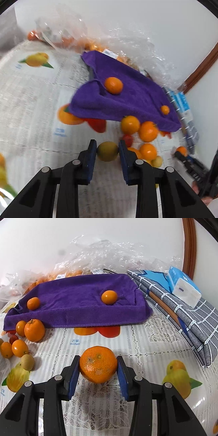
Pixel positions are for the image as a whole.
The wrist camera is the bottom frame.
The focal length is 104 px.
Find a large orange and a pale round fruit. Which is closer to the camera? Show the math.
Large orange: pixel (98, 364), depth ~ 9.5 cm
Pale round fruit: pixel (27, 362), depth ~ 12.5 cm
Depths: 9.5 < 12.5
Closer to the camera: large orange
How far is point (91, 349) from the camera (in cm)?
10.7
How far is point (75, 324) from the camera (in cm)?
18.3
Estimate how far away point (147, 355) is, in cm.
13.7
